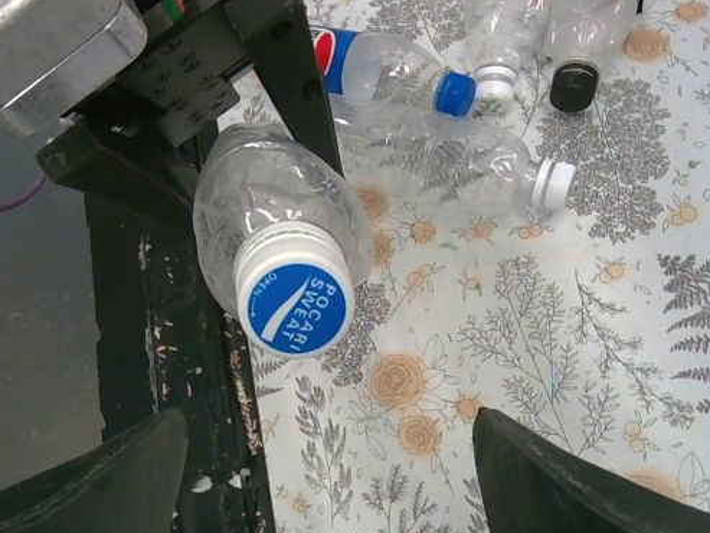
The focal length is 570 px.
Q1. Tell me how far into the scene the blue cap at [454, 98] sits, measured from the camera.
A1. 40.6 cm

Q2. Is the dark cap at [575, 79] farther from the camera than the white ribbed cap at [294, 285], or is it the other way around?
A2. The dark cap

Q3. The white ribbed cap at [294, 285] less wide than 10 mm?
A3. Nope

